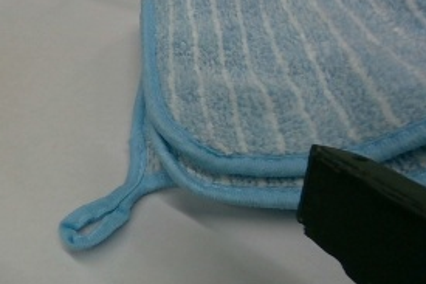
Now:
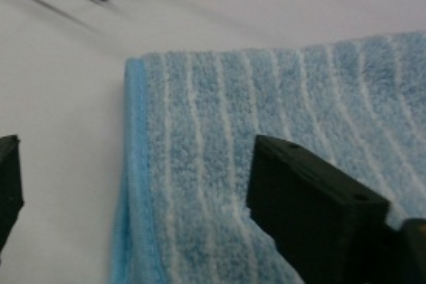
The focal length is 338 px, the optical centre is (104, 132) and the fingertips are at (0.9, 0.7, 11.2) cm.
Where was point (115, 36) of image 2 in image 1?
out of view
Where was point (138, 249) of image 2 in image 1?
[148, 98]
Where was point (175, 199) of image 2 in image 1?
[176, 70]
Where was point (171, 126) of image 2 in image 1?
[173, 29]
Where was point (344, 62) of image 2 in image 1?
out of view
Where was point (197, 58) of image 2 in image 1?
out of view
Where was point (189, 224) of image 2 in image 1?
[186, 80]
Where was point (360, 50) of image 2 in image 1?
out of view
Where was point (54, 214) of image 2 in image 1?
[92, 105]
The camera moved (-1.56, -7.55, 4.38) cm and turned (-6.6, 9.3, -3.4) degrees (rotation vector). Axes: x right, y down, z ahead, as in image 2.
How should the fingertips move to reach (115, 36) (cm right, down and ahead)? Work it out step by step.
Same point in image 1: out of view, so can't triangulate
Depth by eye ~ 20.5 cm
Right of the camera = (x - centre x) * depth / focal length = (115 - 104) * 20.5 / 338 = 0.7 cm
Down from the camera = (y - centre y) * depth / focal length = (36 - 132) * 20.5 / 338 = -5.8 cm
From the fingertips = (right, down, depth) - fingertips = (0.7, -5.8, 20.5) - (0.9, 0.7, 11.2) = (-0.2, -6.5, 9.3) cm
Between the fingers? no
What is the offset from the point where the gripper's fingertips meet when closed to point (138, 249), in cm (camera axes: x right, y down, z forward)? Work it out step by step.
Same point in image 1: (148, 98)
Lens distortion: small
Corrected for the turn = (148, 98) rotated by (6.6, -9.3, 3.4) degrees = (96, 60)
Disparity in y = 60 - 249 = -189 px
Pixels from centre = 60 - 132 = -72 px
Depth = (focal length * move down - pixels from centre * move ahead) / disparity = (338 * (-7.55) - (-72) * 4.38) / (-189) = (-2551.9 - (-315.36)) / (-189) = -2236.54 / (-189) = 11.8 cm
Right of the camera = (x - centre x) * depth / focal length = (138 - 104) * 11.8 / 338 = 1.2 cm
Down from the camera = (y - centre y) * depth / focal length = (249 - 132) * 11.8 / 338 = 4.1 cm
From the fingertips = (right, down, depth) - fingertips = (1.2, 4.1, 11.8) - (0.9, 0.7, 11.2) = (0.3, 3.4, 0.6) cm
Between the fingers? no
